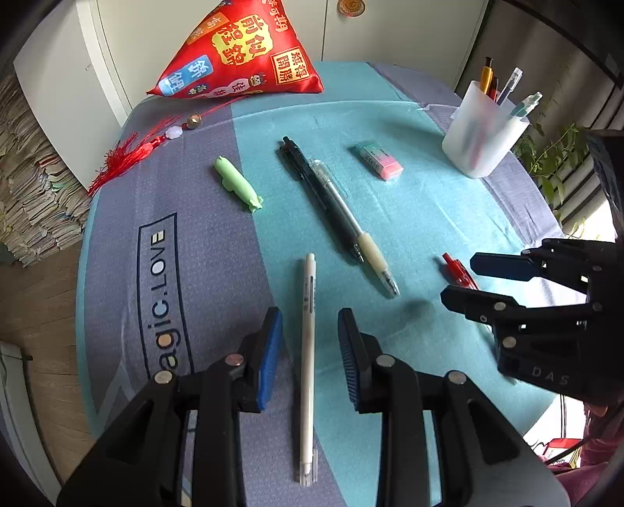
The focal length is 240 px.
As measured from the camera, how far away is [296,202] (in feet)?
0.604

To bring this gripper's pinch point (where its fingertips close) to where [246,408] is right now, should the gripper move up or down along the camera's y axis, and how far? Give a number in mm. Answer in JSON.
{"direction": "down", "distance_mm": 19}

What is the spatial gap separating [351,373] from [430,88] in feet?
1.504

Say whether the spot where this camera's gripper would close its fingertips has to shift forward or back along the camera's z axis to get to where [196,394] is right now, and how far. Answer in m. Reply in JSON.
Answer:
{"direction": "back", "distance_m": 0.065}

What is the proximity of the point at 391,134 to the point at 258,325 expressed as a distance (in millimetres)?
234

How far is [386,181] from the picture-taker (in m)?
0.201

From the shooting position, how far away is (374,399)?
6.7cm

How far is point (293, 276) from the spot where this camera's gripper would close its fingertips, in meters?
0.037

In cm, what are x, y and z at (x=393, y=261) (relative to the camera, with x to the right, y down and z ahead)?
(5.8, 0.5, 16.7)

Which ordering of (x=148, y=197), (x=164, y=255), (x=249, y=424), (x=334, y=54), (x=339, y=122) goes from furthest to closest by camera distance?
(x=334, y=54) → (x=339, y=122) → (x=148, y=197) → (x=164, y=255) → (x=249, y=424)

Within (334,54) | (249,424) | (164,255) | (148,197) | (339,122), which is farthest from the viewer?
(334,54)

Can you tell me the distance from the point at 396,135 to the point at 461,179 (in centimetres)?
8.8

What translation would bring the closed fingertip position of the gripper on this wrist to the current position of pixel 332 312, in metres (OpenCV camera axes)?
(0.012, 0.002, 0.018)

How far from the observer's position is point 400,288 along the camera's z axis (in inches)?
6.22

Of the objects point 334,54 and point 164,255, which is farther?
point 334,54

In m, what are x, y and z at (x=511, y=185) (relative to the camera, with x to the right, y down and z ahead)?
(0.260, -0.091, 0.224)

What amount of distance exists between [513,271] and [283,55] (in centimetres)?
30.4

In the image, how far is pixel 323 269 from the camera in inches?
6.36

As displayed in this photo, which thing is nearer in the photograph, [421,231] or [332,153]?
[421,231]

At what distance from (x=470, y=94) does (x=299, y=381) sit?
28.9 centimetres

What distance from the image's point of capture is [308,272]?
15.5cm

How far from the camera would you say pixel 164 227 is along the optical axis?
0.166m

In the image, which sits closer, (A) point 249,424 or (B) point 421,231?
(A) point 249,424

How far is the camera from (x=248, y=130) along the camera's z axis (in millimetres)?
219

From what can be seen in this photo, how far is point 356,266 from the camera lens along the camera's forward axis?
16.3cm

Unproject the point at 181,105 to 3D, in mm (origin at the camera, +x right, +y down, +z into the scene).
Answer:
(-182, -206, 247)

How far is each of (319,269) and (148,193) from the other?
6.86 inches
